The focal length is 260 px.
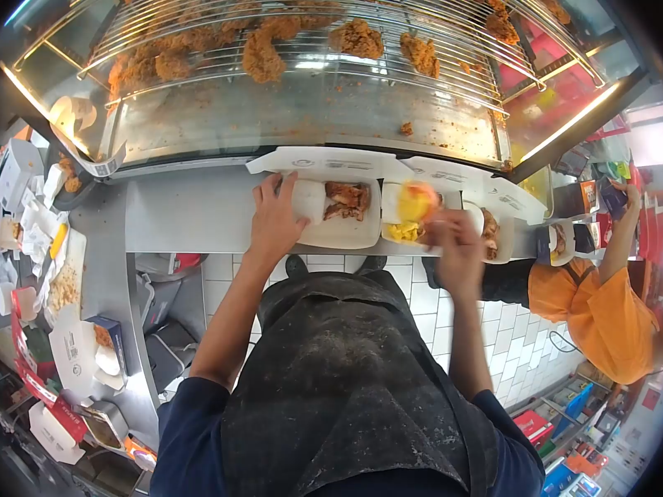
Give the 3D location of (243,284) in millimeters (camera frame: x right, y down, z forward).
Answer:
(-137, 56, 378)

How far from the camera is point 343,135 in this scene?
1.279 feet

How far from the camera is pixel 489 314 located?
1458mm

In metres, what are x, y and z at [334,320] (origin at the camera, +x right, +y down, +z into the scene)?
(0.005, 0.098, 0.338)

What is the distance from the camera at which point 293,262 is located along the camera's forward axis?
1277mm

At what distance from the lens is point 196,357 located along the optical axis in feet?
1.09

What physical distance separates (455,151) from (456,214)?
0.18 meters

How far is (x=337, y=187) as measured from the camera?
0.50 meters

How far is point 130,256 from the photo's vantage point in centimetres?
49.3

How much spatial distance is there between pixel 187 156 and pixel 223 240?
0.20 m

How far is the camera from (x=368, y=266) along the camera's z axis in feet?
4.22

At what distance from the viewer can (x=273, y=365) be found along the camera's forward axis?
265 millimetres

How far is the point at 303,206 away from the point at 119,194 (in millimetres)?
469

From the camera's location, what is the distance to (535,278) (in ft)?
2.21

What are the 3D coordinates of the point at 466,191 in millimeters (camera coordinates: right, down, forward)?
(334, -141, 554)

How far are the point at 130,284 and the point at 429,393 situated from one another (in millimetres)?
664
